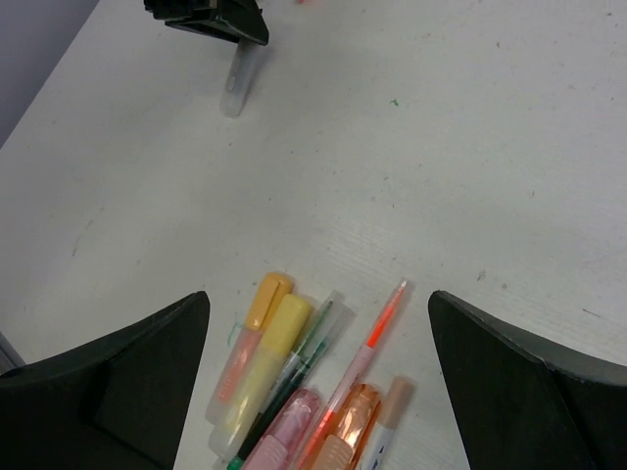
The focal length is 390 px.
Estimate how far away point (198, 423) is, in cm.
29.2
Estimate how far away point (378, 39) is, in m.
0.344
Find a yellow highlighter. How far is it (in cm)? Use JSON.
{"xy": [229, 433], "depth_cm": 25.8}
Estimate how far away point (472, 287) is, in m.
0.251
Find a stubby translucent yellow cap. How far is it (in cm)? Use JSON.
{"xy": [275, 284], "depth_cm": 28.6}
